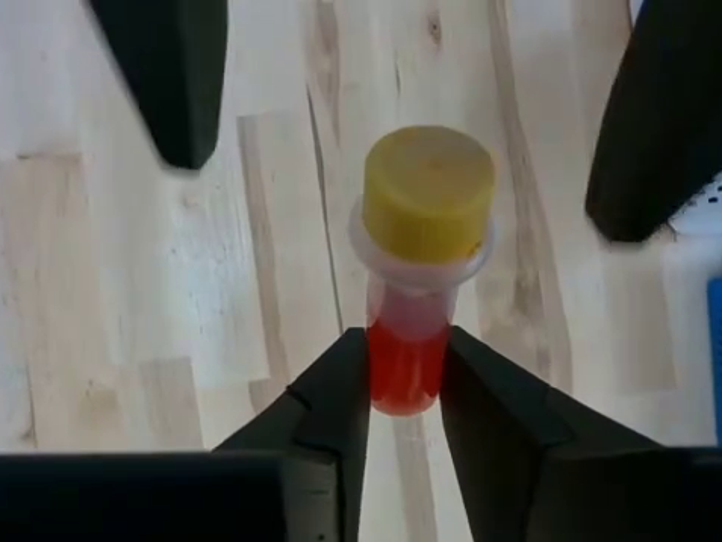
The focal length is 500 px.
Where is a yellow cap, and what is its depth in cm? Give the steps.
Pixel: (427, 191)
Edge pixels: (424, 263), (432, 127)
Span in the image = sqrt((432 - 424)^2 + (263 - 127)^2) = 136 px
Actual span: about 1.7 cm
Depth = focal length * actual span / span in the image = 500 * 1.7 / 136 = 6.2 cm
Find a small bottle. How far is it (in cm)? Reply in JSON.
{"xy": [421, 227], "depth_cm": 5.8}
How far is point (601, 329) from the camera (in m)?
0.32
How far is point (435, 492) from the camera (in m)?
0.30
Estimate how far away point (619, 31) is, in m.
0.32
